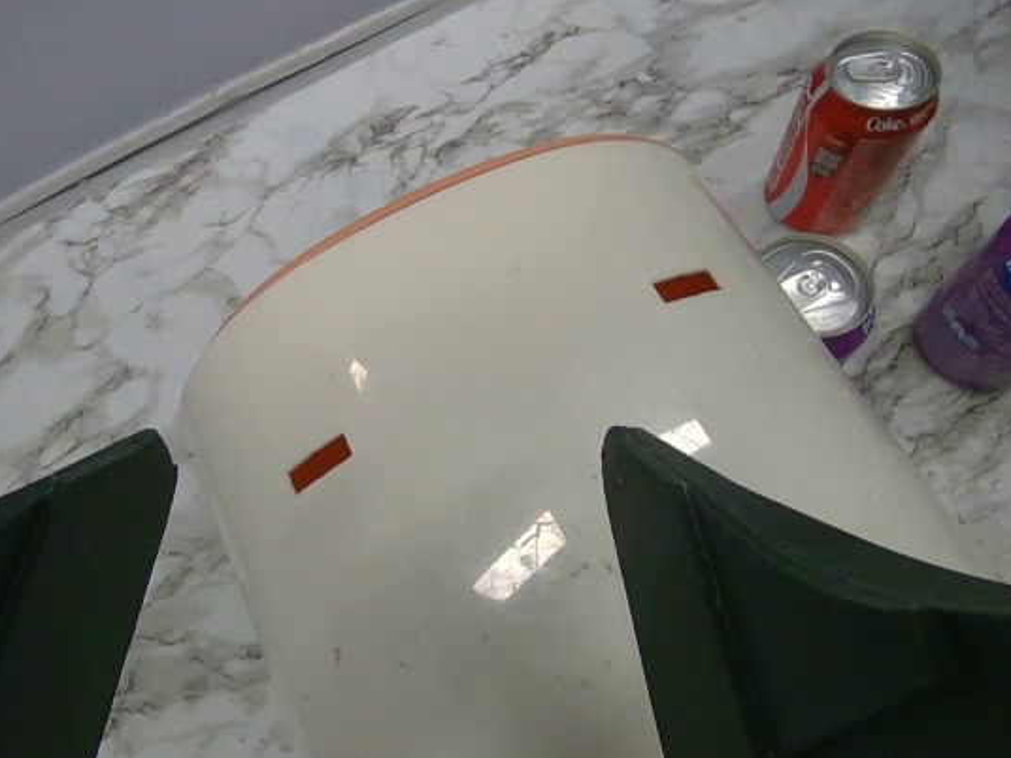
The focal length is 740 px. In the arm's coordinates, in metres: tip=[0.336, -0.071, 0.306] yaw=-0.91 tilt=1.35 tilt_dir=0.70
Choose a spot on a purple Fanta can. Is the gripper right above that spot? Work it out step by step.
Purple Fanta can: at (966, 332)
Spot straight below the gripper: (420, 503)
Error right in the image ≈ 0.258 m
Error up in the image ≈ 0.129 m
Image right, in the arm's axes = (cos(yaw), sin(yaw)) = (cos(-0.91), sin(-0.91)) = (0.614, -0.790)
Image up, in the arm's axes = (-sin(yaw), cos(yaw)) = (0.790, 0.614)
Move = error right × image right + error up × image up = 0.258 × (0.614, -0.790) + 0.129 × (0.790, 0.614) = (0.260, -0.125) m
New position = tip + move = (0.336, -0.071) + (0.260, -0.125) = (0.596, -0.196) m
Length of the move = √(0.260² + (-0.125)²) = 0.288 m
Lined up (within 0.02 m)? 0.288 ≥ 0.02, so no
